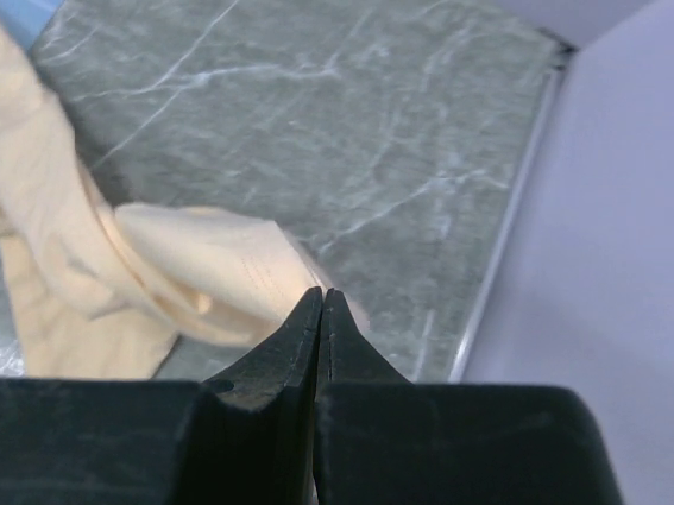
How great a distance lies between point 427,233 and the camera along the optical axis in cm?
52.8

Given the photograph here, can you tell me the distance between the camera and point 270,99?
49.3cm

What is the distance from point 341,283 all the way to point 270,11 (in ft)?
1.001

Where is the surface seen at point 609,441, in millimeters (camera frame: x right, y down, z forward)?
(213, 148, 363)

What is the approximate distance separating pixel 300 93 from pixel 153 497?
50.9 centimetres

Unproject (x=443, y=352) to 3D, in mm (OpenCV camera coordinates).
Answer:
(119, 111, 522)

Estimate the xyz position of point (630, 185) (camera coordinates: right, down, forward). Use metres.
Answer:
(0.283, -0.064, 0.442)

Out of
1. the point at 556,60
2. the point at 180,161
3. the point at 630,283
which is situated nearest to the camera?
the point at 630,283

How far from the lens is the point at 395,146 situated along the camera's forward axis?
52.6cm

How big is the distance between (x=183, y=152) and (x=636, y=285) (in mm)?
434

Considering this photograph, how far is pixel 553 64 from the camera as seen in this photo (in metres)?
0.601

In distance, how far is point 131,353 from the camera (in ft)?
1.401

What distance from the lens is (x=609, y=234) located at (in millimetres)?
444

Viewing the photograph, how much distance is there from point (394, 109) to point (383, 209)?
0.117 metres

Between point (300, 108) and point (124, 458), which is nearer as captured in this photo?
point (124, 458)

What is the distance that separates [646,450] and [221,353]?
1.184ft

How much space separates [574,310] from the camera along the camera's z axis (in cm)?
45.0

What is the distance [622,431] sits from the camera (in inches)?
13.97

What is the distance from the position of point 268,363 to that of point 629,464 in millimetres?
365

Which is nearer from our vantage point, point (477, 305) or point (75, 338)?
point (75, 338)

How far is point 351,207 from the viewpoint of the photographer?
1.663 ft

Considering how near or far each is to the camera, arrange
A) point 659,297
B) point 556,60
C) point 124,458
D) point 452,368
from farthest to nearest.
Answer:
point 556,60, point 452,368, point 659,297, point 124,458

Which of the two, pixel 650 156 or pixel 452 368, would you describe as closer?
pixel 650 156
